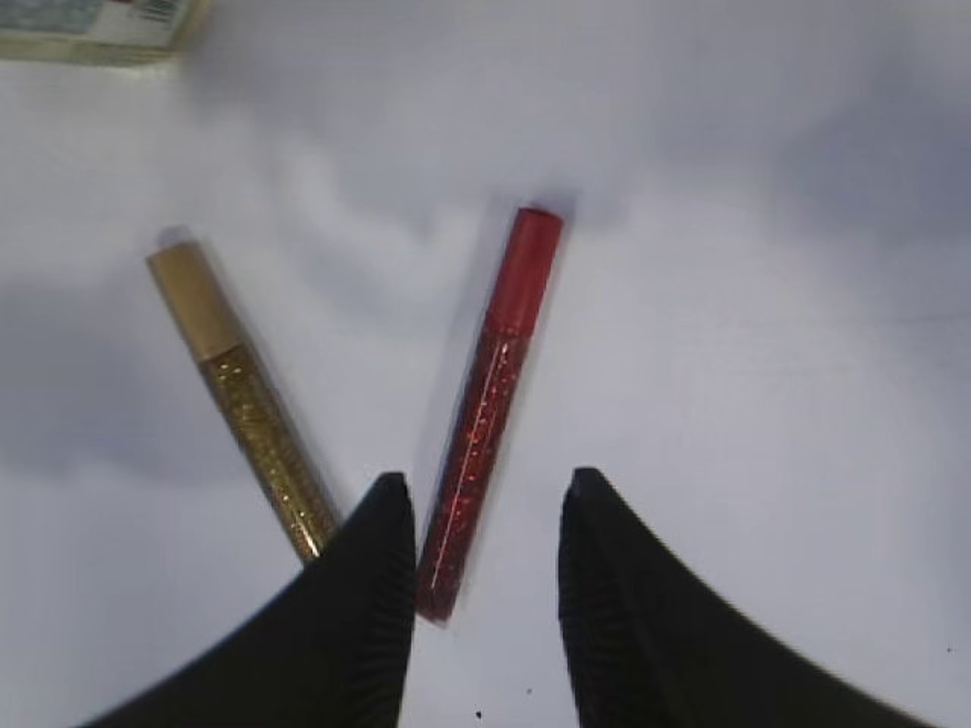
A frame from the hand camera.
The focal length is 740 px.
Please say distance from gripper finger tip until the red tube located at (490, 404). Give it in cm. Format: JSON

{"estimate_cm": 8.3}

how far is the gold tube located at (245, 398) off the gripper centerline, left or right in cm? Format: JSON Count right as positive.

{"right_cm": -6.7}

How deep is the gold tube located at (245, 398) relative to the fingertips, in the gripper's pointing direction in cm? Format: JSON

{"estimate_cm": 9.1}

